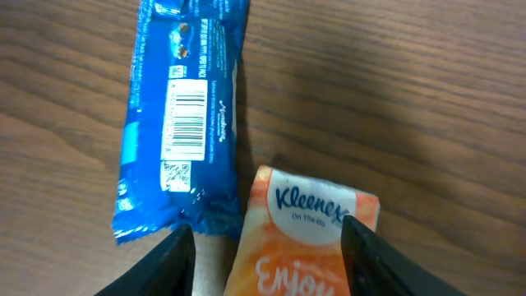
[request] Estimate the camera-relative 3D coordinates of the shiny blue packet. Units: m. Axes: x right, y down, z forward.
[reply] (-0.032, 0.015, 0.104)
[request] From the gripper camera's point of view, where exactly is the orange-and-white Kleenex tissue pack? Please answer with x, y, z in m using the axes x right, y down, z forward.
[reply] (0.011, 0.042, 0.100)
